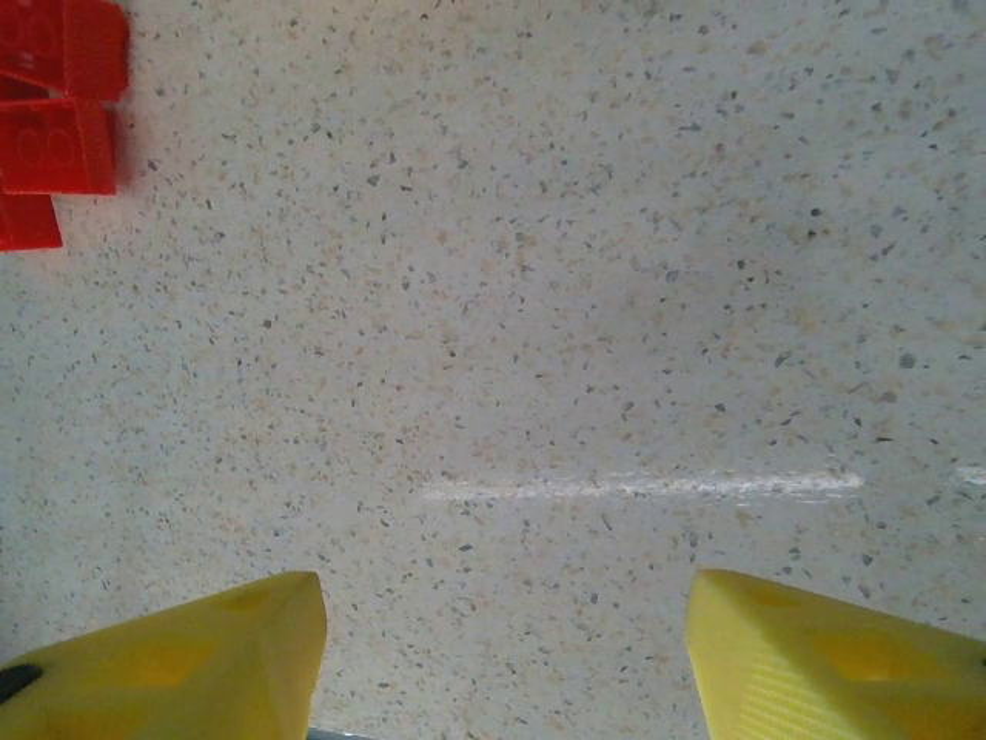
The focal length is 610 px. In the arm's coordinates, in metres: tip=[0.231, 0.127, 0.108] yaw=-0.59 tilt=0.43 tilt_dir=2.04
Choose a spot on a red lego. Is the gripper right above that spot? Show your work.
Red lego: at (56, 142)
Spot straight below the gripper: (625, 412)
Gap right in the image ≈ -0.197 m
Gap up in the image ≈ 0.086 m
Image right, in the arm's axes = (cos(yaw), sin(yaw)) = (cos(-0.59), sin(-0.59)) = (0.831, -0.556)
Image up, in the arm's axes = (-sin(yaw), cos(yaw)) = (0.556, 0.831)
Move = gap right * image right + gap up * image up = -0.197 * (0.831, -0.556) + 0.086 * (0.556, 0.831) = (-0.116, 0.181) m
New position = tip + move = (0.231, 0.127) + (-0.116, 0.181) = (0.115, 0.308) m
Distance to move = sqrt((-0.116)^2 + 0.181^2) = 0.215 m
Lined up (within 0.02 m)? 0.215 >= 0.02, so no
